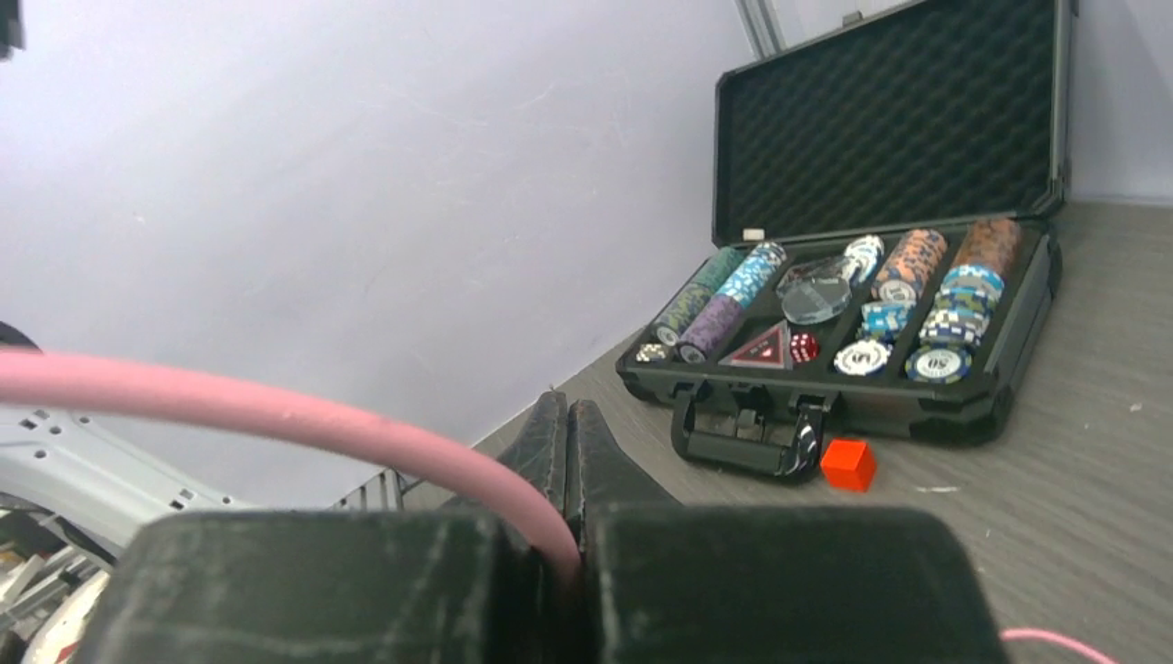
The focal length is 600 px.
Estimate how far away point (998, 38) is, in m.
0.492
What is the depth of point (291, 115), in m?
0.632
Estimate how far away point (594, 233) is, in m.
0.788
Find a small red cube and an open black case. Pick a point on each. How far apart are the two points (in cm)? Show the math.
Small red cube: pixel (848, 464), depth ≈ 40.4 cm
Open black case: pixel (885, 132), depth ≈ 57.2 cm
Gap across the image ≈ 30.6 cm
Depth gap = 57.2 − 40.4 = 16.8 cm
Straight-line distance = √(gap across the image² + depth gap²) = √(30.6² + 16.8²) = 34.9 cm
